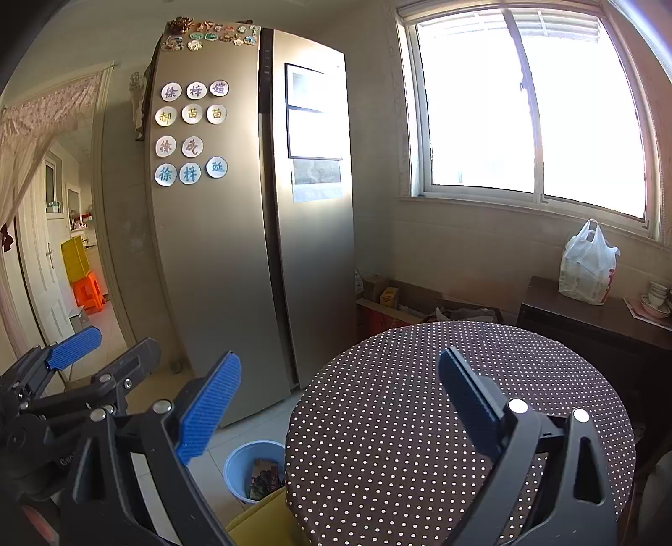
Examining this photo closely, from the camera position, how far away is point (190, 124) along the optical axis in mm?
641

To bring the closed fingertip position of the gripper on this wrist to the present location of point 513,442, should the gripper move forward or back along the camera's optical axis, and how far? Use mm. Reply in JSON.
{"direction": "back", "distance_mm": 78}

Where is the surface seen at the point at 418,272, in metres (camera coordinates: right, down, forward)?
(0.483, -0.055, 1.517)

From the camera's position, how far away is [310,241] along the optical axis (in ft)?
3.649

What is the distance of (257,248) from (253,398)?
69.3 centimetres

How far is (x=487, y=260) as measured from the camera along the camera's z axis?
1173mm

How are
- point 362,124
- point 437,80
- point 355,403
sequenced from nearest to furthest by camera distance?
1. point 355,403
2. point 437,80
3. point 362,124

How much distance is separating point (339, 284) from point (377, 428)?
1.025 m

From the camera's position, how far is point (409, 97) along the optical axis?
121.5 cm

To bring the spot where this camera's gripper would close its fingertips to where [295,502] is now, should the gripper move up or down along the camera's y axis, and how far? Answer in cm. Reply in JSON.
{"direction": "down", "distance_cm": 19.9}

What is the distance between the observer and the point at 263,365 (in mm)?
1084

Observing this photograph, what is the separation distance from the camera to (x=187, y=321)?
0.815 meters

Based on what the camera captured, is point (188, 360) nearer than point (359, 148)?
Yes

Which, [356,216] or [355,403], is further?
[356,216]

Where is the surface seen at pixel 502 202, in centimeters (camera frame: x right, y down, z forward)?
(82.1, -39.6, 106.3)

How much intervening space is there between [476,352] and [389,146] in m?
1.364

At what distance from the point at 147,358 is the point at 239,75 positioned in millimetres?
1024

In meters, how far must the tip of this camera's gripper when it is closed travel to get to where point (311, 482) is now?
0.214

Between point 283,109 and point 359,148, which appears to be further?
point 359,148

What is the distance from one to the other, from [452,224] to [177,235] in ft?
4.183

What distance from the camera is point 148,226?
1173mm

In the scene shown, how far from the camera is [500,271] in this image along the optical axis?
3.709 feet

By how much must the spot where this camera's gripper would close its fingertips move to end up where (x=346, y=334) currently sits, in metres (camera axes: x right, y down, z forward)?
(0.047, 0.264, 1.307)

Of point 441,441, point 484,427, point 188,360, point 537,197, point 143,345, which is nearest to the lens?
point 484,427

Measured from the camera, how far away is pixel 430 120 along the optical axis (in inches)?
50.51

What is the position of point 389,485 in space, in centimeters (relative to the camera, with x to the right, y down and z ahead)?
(5.5, 22.1, 21.3)

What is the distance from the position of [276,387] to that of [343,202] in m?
0.948
